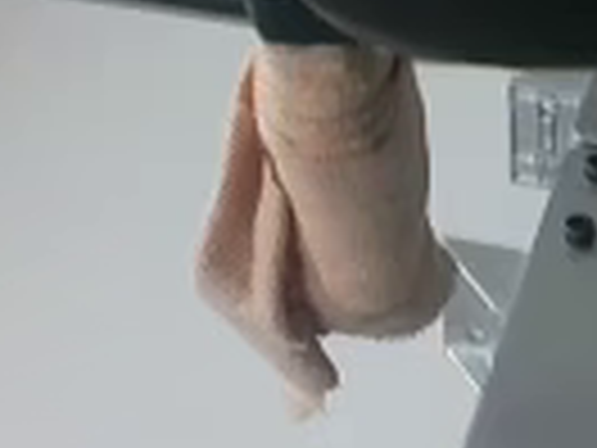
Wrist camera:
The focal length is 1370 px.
I'm trying to tell which is farther from the camera, the point at <56, 255> or the point at <540, 319>. The point at <56, 255>
how far is the point at <56, 255> from the point at <38, 92> in real life 0.28 metres
Please determine how far apart the point at <531, 124> and the point at <92, 309> are. 0.98 metres
Tell me how far into the scene the point at <92, 309> sits, measured from the camera. 1.43 metres
